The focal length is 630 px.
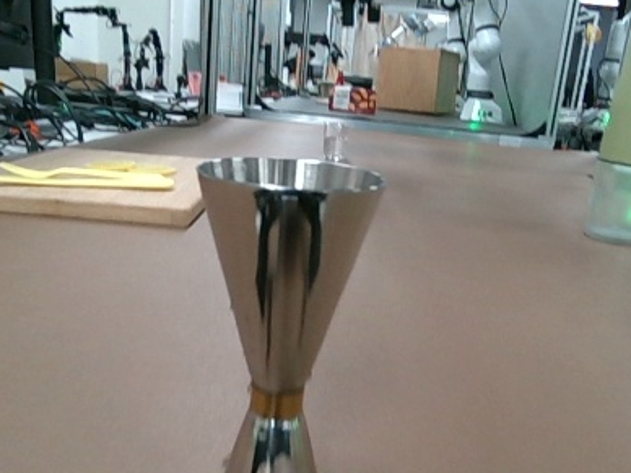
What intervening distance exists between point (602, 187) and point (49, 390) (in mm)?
596

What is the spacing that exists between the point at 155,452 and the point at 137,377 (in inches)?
2.44

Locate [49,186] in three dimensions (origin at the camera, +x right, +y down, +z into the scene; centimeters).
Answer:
(-25.2, -4.7, 60.1)

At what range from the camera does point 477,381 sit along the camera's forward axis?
31.5 cm

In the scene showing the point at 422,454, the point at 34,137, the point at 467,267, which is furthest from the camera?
the point at 34,137

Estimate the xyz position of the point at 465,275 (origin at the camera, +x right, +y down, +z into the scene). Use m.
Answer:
(0.120, 0.031, 0.499)

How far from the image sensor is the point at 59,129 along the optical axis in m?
1.08

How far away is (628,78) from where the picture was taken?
2.108 feet

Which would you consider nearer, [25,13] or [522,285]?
[522,285]

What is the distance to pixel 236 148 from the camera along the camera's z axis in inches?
45.81

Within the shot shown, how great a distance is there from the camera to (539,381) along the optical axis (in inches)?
12.57

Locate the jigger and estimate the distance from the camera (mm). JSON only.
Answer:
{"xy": [283, 361], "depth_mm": 163}

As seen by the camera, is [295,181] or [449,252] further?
[449,252]

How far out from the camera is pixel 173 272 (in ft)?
1.44

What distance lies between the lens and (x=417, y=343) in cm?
35.4

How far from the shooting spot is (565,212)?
2.681ft

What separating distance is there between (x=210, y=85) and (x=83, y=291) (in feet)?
5.08

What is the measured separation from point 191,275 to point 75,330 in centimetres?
11.7
